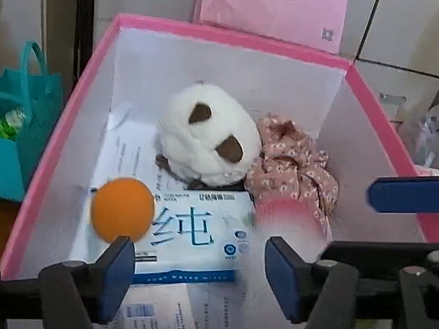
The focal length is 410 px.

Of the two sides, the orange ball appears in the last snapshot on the left.
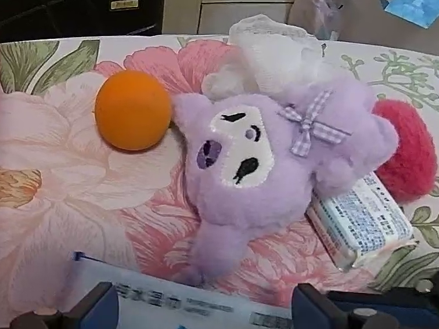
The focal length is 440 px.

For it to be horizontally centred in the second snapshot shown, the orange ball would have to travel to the right.
